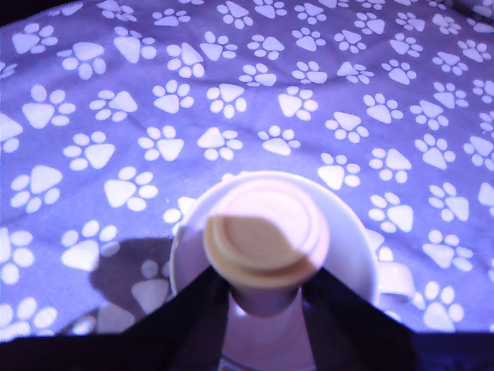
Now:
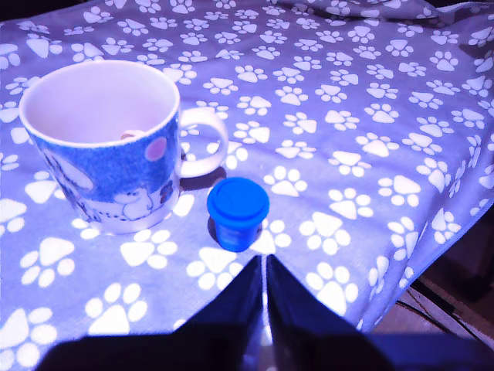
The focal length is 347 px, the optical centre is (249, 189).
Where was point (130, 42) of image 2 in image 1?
[233, 40]
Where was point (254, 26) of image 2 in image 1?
[381, 23]
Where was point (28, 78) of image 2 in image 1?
[116, 93]
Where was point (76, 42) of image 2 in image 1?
[172, 43]
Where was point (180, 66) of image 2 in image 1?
[298, 91]
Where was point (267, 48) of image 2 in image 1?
[400, 64]
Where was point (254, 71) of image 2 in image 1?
[386, 104]
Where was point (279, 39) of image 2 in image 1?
[413, 50]
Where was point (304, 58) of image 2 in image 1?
[446, 86]
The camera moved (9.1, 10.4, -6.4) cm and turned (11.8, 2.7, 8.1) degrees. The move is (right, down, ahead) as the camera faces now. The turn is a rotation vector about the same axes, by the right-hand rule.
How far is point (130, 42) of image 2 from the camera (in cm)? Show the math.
Match in image 1: (233, 40)
Lens distortion: small
With the camera's turn undone = (233, 40) rotated by (-11.8, -2.7, -8.1) degrees = (203, 123)
Parallax in y = 123 - 42 = 81 px
Pixels from centre = 123 - 189 = -66 px
Depth = (focal length · move down - pixels from centre · move ahead) / parallax = (347 · 10.4 - (-66) · (-6.4)) / 81 = (3608.8 - 422.4) / 81 = 3186.4 / 81 = 39.3 cm
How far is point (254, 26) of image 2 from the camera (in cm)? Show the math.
Match in image 1: (381, 23)
Lens distortion: small
With the camera's turn undone = (381, 23) rotated by (-11.8, -2.7, -8.1) degrees = (336, 92)
Parallax in x = 336 - 254 = 82 px
Pixels from centre = 336 - 249 = 87 px
Depth = (focal length · move right - pixels from centre · move ahead) / parallax = (347 · 9.1 - 87 · (-6.4)) / 82 = (3157.7 - (-556.8)) / 82 = 3714.5 / 82 = 45.3 cm
